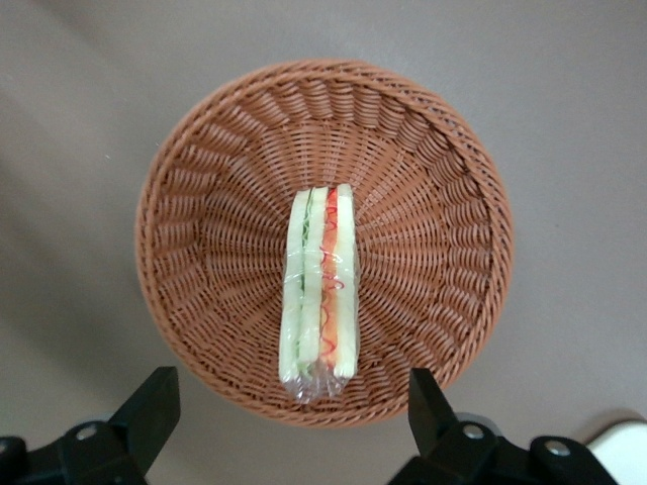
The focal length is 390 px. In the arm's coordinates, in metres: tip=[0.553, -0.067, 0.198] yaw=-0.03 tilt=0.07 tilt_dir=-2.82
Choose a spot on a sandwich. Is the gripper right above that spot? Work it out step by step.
Sandwich: pixel (320, 287)
Spot straight below the gripper: (317, 294)
Offset right in the image ≈ 0.003 m
Offset up in the image ≈ 0.004 m
Image right, in the arm's axes = (cos(yaw), sin(yaw)) = (cos(-0.03), sin(-0.03)) = (1.000, -0.030)
Image up, in the arm's axes = (-sin(yaw), cos(yaw)) = (0.030, 1.000)
Move = offset right * image right + offset up * image up = 0.003 * (1.000, -0.030) + 0.004 * (0.030, 1.000) = (0.003, 0.004) m
Goal = tip + move = (0.553, -0.067) + (0.003, 0.004) = (0.556, -0.063) m
Distance to move = sqrt(0.003^2 + 0.004^2) = 0.005 m
Lined up (within 0.02 m)? 0.005 < 0.02, so yes
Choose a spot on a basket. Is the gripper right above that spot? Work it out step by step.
Basket: pixel (203, 232)
Spot straight below the gripper: (317, 294)
Offset right in the image ≈ -0.108 m
Offset up in the image ≈ 0.031 m
Image right, in the arm's axes = (cos(yaw), sin(yaw)) = (cos(-0.03), sin(-0.03)) = (1.000, -0.030)
Image up, in the arm's axes = (-sin(yaw), cos(yaw)) = (0.030, 1.000)
Move = offset right * image right + offset up * image up = -0.108 * (1.000, -0.030) + 0.031 * (0.030, 1.000) = (-0.107, 0.034) m
Goal = tip + move = (0.553, -0.067) + (-0.107, 0.034) = (0.446, -0.033) m
Distance to move = sqrt((-0.107)^2 + 0.034^2) = 0.112 m
Lined up (within 0.02 m)? 0.112 >= 0.02, so no
